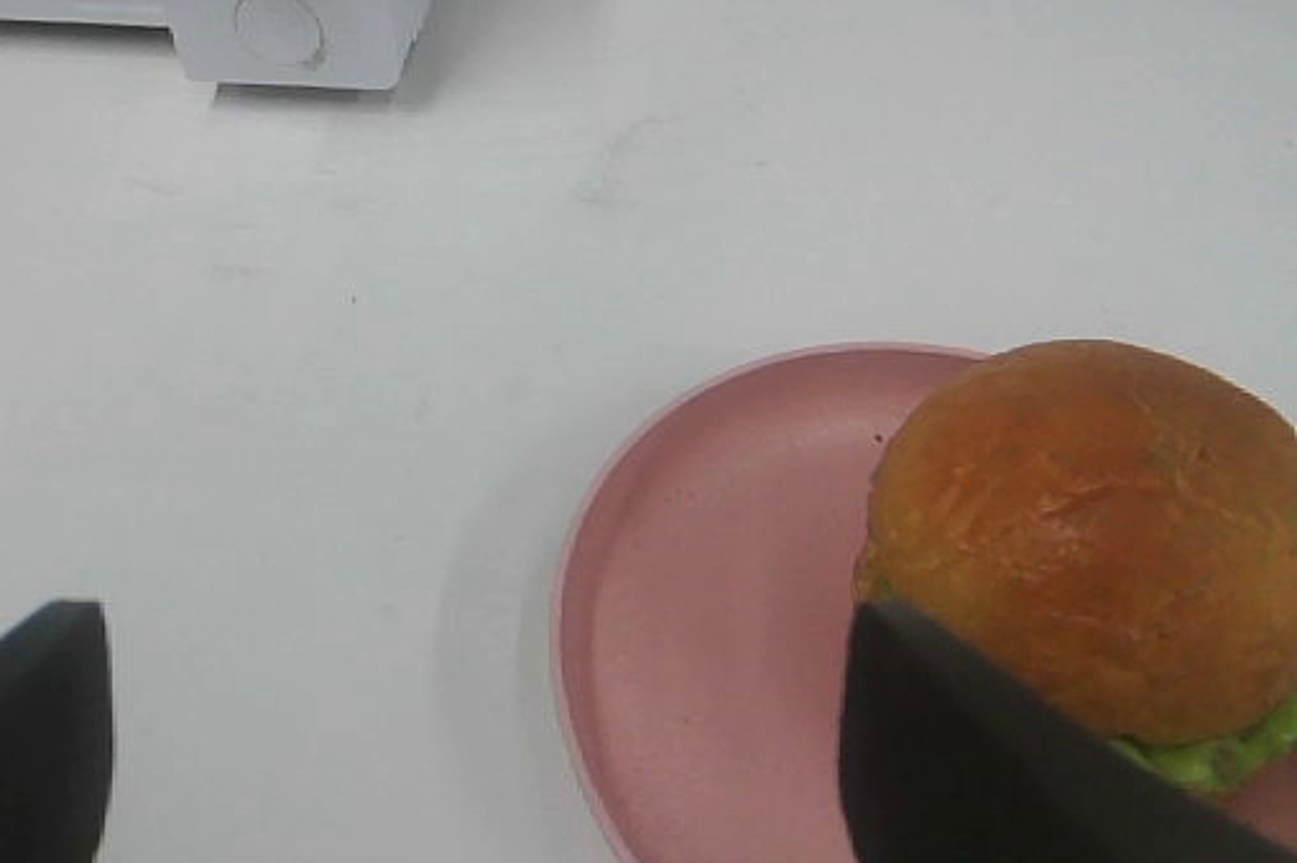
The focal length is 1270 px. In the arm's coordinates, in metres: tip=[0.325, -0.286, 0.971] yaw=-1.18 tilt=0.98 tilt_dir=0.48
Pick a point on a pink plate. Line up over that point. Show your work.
Pink plate: pixel (711, 688)
Going straight down, the gripper lands: below the image
Offset right in the image ≈ 0.042 m
Offset up in the image ≈ 0.088 m
Image right, in the arm's axes = (cos(yaw), sin(yaw)) = (cos(-1.18), sin(-1.18)) = (0.381, -0.925)
Image up, in the arm's axes = (-sin(yaw), cos(yaw)) = (0.925, 0.381)
Move = offset right × image right + offset up × image up = 0.042 × (0.381, -0.925) + 0.088 × (0.925, 0.381) = (0.097, -0.005) m
Target = tip + move = (0.325, -0.286) + (0.097, -0.005) = (0.422, -0.291) m
Distance to move = √(0.097² + (-0.005)²) = 0.097 m
Already lined up (within 0.02 m)? 0.097 ≥ 0.02, so no
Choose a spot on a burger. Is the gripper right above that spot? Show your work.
Burger: pixel (1086, 534)
Going straight down, the gripper lands: below the image
Offset right in the image ≈ 0.120 m
Offset up in the image ≈ 0.086 m
Image right, in the arm's axes = (cos(yaw), sin(yaw)) = (cos(-1.18), sin(-1.18)) = (0.381, -0.925)
Image up, in the arm's axes = (-sin(yaw), cos(yaw)) = (0.925, 0.381)
Move = offset right × image right + offset up × image up = 0.120 × (0.381, -0.925) + 0.086 × (0.925, 0.381) = (0.125, -0.078) m
Target = tip + move = (0.325, -0.286) + (0.125, -0.078) = (0.450, -0.364) m
Distance to move = √(0.125² + (-0.078)²) = 0.147 m
Lined up (within 0.02 m)? 0.147 ≥ 0.02, so no
